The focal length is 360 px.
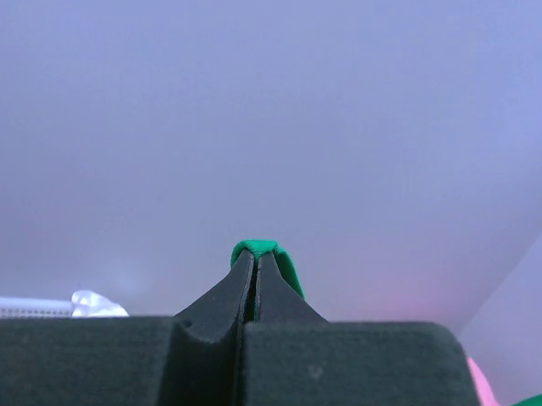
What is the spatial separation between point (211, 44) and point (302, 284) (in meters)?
0.52

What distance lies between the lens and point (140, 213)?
0.63m

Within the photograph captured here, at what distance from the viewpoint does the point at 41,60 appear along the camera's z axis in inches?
19.12

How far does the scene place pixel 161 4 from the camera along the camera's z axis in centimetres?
47.3

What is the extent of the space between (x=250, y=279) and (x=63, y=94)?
52.5 centimetres

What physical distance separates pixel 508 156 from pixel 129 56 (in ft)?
2.30

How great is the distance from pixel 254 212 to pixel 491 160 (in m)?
0.47

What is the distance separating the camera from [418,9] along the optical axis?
0.53 meters

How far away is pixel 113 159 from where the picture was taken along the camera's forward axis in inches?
22.46

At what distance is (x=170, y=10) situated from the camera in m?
0.48

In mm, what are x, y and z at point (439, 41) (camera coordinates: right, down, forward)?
(266, -254, 564)

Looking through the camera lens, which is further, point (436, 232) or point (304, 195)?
point (436, 232)

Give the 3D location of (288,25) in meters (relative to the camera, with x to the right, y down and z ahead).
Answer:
(0.025, -0.254, 0.515)

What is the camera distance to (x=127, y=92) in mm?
522

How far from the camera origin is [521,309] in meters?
0.84

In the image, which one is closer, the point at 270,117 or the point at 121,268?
the point at 270,117

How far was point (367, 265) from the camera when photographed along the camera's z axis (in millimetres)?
792

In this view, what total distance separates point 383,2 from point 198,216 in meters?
0.45

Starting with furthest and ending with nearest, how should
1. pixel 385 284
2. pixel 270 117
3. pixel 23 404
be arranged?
1. pixel 385 284
2. pixel 270 117
3. pixel 23 404

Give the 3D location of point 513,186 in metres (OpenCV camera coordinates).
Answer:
(0.505, -0.034, 0.740)

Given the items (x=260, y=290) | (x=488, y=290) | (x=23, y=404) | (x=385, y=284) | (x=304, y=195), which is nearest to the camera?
(x=23, y=404)

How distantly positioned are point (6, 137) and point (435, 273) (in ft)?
2.89
